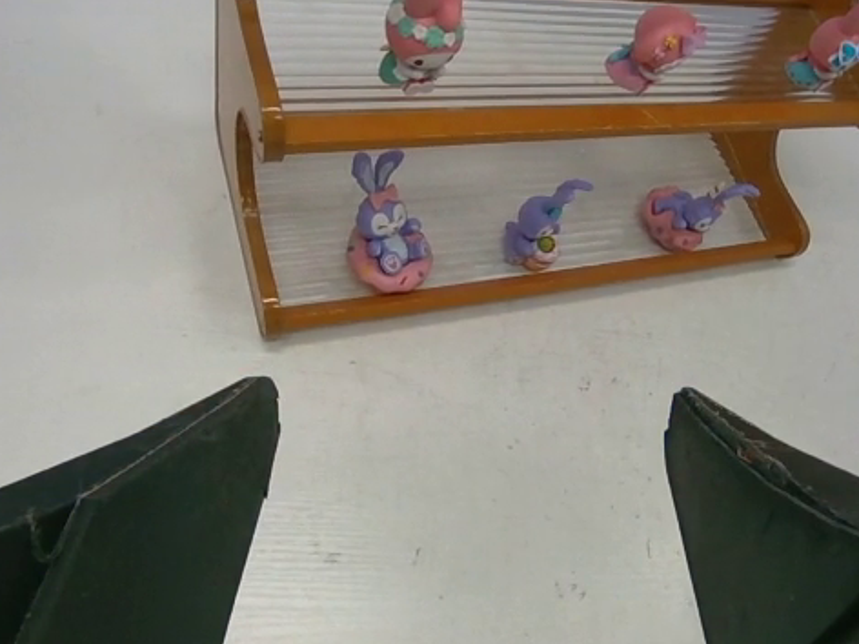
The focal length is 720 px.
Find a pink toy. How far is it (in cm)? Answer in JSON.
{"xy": [668, 35], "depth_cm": 43.4}
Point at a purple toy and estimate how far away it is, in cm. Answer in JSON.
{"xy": [530, 237], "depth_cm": 54.5}
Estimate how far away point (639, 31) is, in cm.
44.3
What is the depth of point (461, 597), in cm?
44.5
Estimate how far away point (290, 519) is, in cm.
43.3
